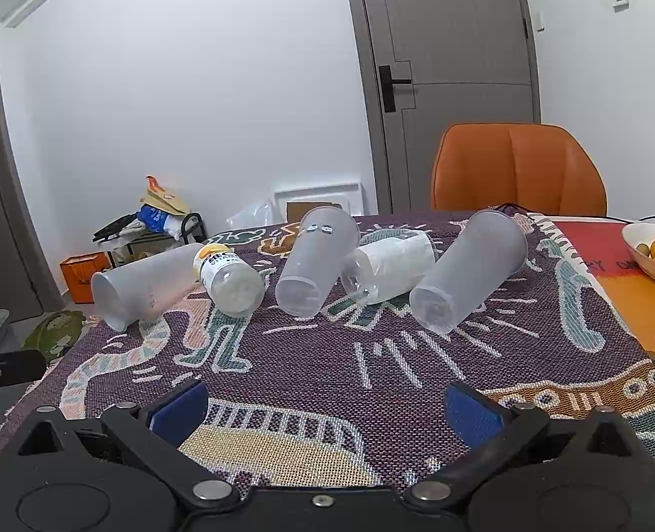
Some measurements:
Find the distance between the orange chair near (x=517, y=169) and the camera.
0.84 m
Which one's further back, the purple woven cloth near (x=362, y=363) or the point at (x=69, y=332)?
The point at (x=69, y=332)
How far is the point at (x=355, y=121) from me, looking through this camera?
1.72 m
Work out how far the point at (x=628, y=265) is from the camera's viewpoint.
0.42 m
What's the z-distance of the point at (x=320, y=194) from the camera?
1.89 m
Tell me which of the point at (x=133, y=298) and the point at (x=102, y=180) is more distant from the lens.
The point at (x=102, y=180)
